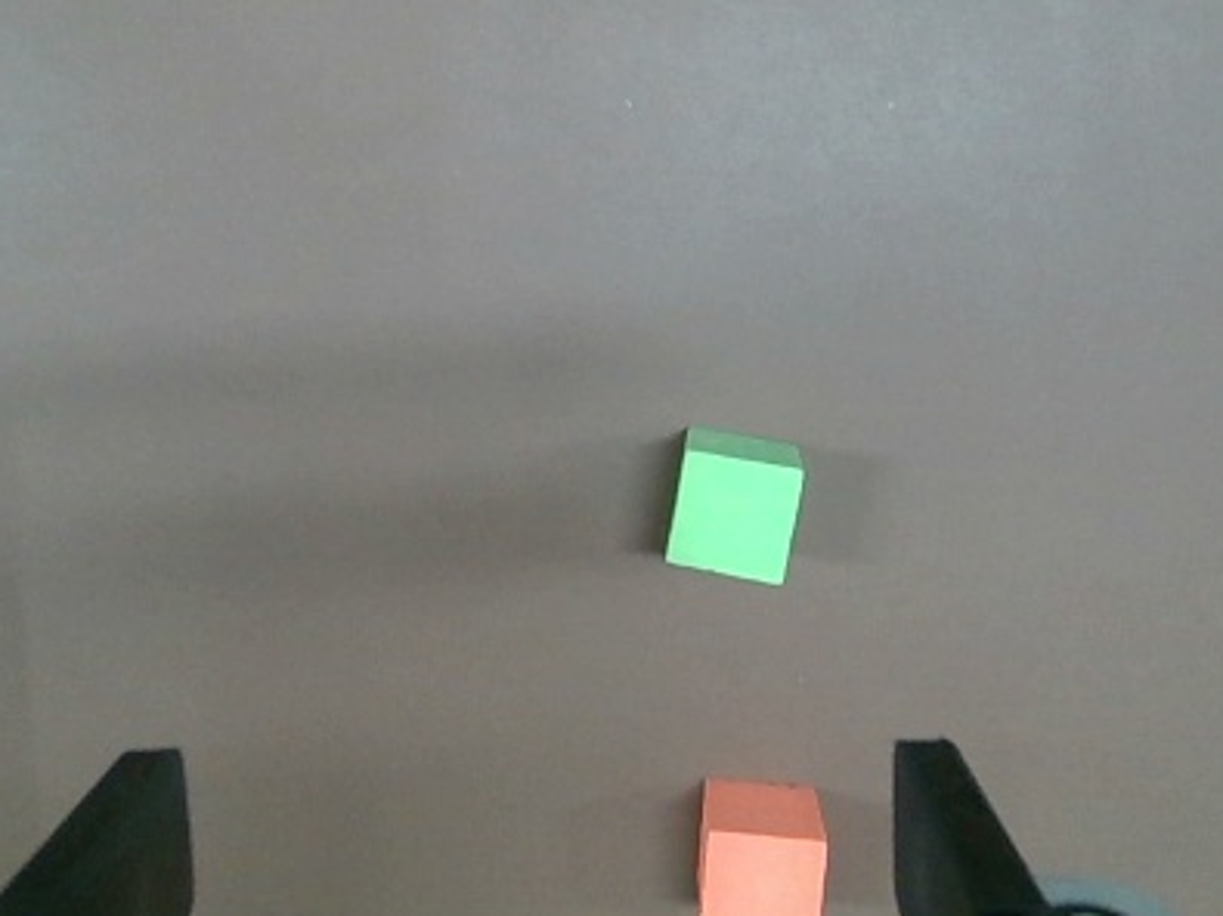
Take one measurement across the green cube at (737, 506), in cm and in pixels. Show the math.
True size ≈ 6.2 cm
Opposite edges: (674, 493), (796, 518)
Apparent size = √((796 − 674)² + (518 − 493)²) = 125 px
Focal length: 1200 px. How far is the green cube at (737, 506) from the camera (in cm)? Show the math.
Depth = focal length × true size / apparent size = 1200 × 6.2 / 125 = 59.5 cm
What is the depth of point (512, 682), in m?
0.668
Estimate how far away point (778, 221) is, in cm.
63.6
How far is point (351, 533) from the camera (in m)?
0.661
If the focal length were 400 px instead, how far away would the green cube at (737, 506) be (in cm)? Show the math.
Depth = focal length × true size / apparent size = 400 × 6.2 / 125 = 19.8 cm
